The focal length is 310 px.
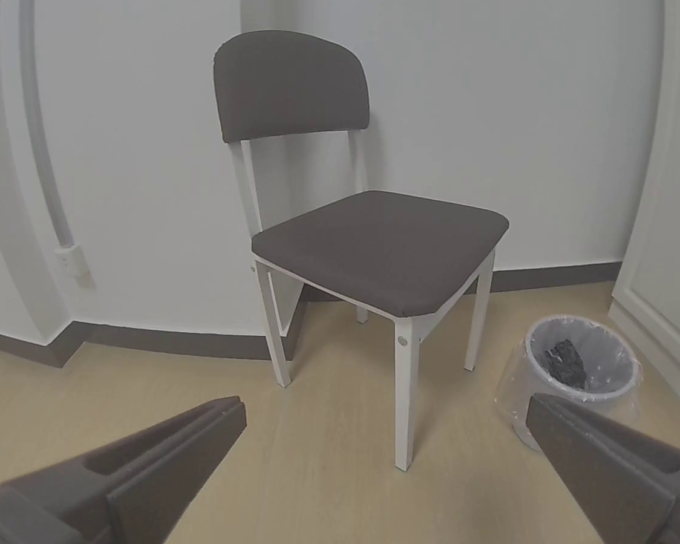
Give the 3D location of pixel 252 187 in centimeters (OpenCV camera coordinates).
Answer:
(-18.7, -17.4, 63.9)

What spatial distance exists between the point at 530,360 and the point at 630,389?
0.633ft

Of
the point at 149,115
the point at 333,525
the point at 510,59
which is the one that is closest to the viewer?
the point at 333,525

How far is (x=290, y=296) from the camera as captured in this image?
2.970 feet

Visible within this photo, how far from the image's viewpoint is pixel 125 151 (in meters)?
0.621

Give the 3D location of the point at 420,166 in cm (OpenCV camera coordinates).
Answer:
(23.1, -30.8, 85.2)

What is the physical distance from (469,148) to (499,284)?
510 millimetres

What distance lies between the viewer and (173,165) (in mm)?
633

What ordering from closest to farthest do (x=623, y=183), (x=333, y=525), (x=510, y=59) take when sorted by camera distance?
(x=333, y=525) → (x=510, y=59) → (x=623, y=183)

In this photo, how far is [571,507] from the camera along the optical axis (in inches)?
16.55

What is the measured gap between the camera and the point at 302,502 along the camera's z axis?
53.2cm

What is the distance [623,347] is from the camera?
1.506ft

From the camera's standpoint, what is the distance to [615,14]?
1.717ft

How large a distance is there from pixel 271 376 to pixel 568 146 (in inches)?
44.22

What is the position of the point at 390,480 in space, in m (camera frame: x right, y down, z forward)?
(0.089, 0.417, 0.557)

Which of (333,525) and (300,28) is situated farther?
(300,28)

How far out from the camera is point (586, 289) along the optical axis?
1000 mm

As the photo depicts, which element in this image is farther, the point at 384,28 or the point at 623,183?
the point at 623,183

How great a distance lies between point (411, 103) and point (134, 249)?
836mm

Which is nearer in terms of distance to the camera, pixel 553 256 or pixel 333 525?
pixel 333 525

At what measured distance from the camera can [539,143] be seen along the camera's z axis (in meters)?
0.778

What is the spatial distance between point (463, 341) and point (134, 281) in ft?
3.140

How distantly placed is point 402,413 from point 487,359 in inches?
17.70
